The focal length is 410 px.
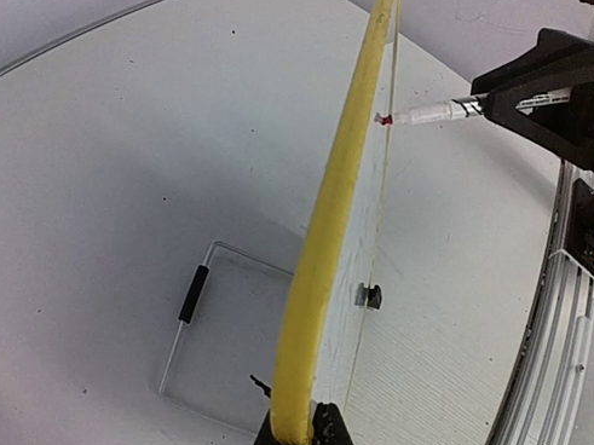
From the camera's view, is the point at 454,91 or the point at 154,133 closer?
the point at 154,133

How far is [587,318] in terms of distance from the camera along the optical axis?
1.530 ft

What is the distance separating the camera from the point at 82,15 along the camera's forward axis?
50.6 centimetres

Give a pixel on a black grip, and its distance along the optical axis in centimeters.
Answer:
(194, 294), 35.3 centimeters

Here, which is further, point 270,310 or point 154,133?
point 154,133

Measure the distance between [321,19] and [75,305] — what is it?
23.93 inches

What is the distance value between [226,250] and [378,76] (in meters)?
0.316

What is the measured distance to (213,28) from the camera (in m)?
0.573

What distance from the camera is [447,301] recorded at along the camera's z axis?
431mm

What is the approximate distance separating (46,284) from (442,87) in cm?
65.8

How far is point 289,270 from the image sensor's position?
0.398 meters

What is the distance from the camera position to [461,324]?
1.378ft

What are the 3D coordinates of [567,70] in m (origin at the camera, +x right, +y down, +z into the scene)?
(0.131, -0.072, 0.159)

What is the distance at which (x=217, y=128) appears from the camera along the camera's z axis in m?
0.467

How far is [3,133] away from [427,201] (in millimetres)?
518

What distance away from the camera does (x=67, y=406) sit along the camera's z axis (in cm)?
27.4

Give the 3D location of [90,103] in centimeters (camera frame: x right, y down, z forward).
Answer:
(-24.6, -13.9, 43.3)

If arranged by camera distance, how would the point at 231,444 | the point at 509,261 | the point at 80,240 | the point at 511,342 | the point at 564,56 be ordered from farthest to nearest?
the point at 509,261, the point at 511,342, the point at 80,240, the point at 231,444, the point at 564,56
